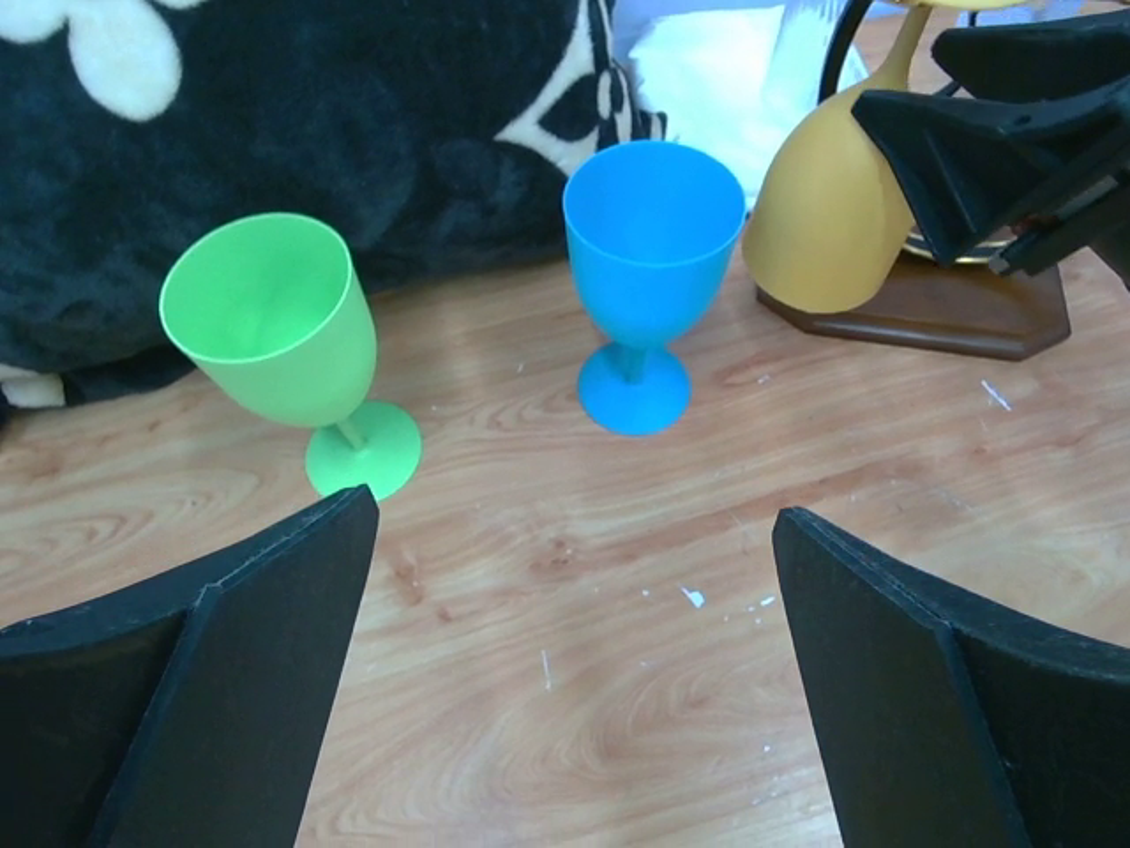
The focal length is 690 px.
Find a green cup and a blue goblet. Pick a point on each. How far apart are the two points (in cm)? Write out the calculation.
Green cup: at (265, 308), depth ≈ 35.5 cm
Blue goblet: at (654, 207), depth ≈ 36.2 cm
Offset in the image plane ≈ 20.9 cm
Depth offset = 36.2 - 35.5 = 0.7 cm
Distance = √(offset in the image plane² + depth offset²) = √(20.9² + 0.7²) = 20.9 cm
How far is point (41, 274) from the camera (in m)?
0.330
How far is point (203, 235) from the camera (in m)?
0.342
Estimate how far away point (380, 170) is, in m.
0.359
